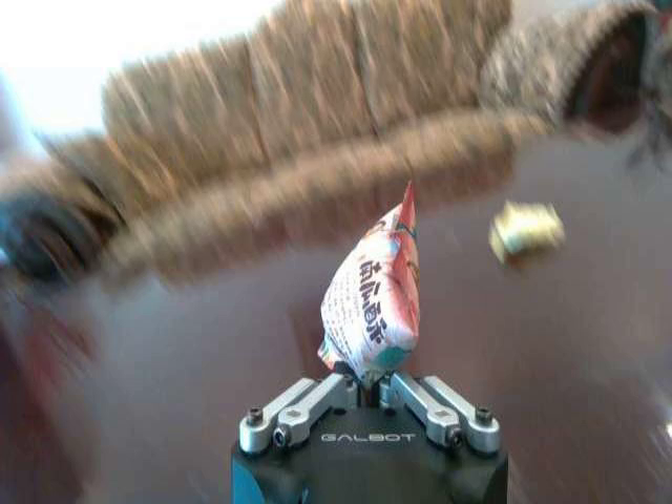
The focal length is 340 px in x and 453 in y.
Report the depth value at the spot at 216,85.
approximately 1.59 m
Estimate, in the real 3D scene, the distance from the spot at 205,186 to the spot at 518,121.
approximately 1.33 m
Guess how far the spot at 182,143 is from the lens.
approximately 1.59 m
What distance is the spot at 303,85 from the camera at?
approximately 1.60 m
Under 4 m from the camera, the spot at 205,186?
yes
Estimate depth: the spot at 266,71.
approximately 1.60 m
What's the depth of the spot at 518,121 in this frame?
approximately 1.18 m
